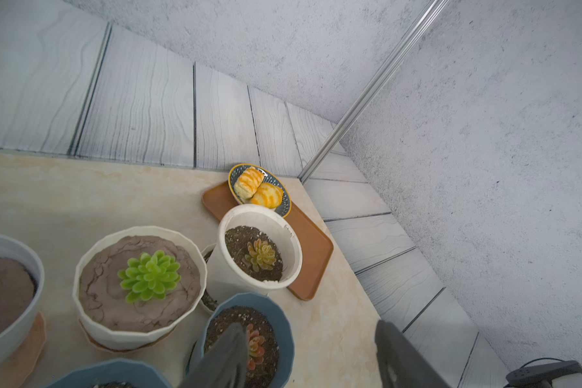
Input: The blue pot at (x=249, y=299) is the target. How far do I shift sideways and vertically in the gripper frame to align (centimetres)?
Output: Aligning the claw with the blue pot at (x=249, y=299) in the end effector's frame takes 8.9 cm left and 19.6 cm down.
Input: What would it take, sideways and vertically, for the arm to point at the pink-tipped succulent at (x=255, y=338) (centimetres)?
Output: 7.4 cm left and 22.6 cm down to line up with the pink-tipped succulent at (x=255, y=338).
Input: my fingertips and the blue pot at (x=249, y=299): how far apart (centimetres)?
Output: It measures 28.4 cm.
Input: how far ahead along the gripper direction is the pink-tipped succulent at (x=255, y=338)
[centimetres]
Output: 14.4 cm.
